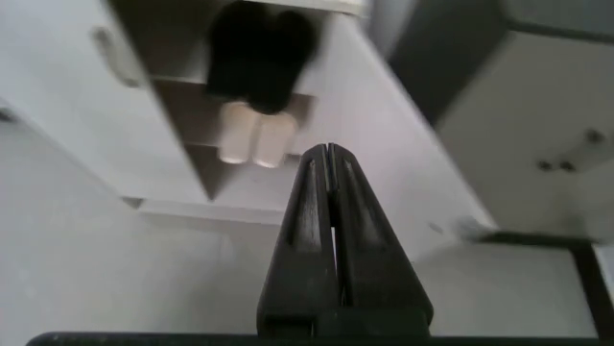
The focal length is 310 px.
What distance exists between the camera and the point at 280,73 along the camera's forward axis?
1.816 feet

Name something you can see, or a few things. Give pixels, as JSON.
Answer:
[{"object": "slippers", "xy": [251, 132]}, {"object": "door", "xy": [403, 144]}]

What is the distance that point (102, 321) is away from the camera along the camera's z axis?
0.878 m

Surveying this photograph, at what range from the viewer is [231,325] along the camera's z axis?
2.878 feet

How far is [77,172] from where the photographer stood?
1.035 m

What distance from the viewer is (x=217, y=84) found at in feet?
1.790

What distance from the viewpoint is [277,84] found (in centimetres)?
55.3

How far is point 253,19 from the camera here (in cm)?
56.5

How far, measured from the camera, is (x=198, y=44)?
58.0 centimetres
